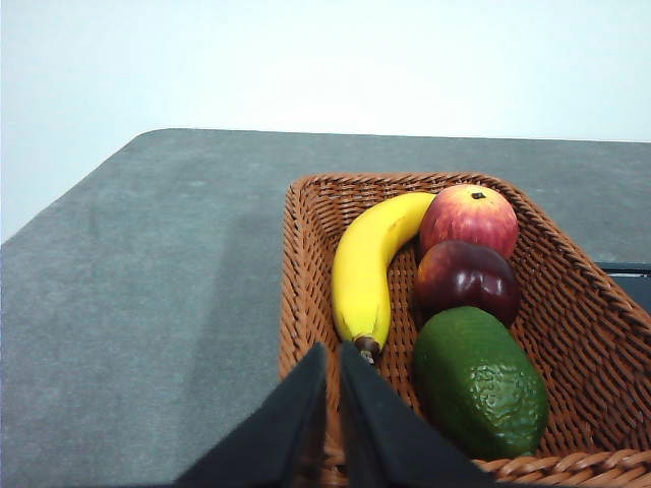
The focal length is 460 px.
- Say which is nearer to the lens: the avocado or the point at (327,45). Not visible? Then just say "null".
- the avocado
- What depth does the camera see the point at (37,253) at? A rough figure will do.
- roughly 40 cm
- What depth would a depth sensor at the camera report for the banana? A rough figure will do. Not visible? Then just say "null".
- roughly 30 cm
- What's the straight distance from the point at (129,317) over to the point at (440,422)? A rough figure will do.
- roughly 23 cm
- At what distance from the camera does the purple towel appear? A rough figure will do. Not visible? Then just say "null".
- null
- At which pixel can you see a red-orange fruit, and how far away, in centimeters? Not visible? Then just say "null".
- (471,219), 32 cm
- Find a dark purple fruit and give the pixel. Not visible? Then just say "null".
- (469,279)
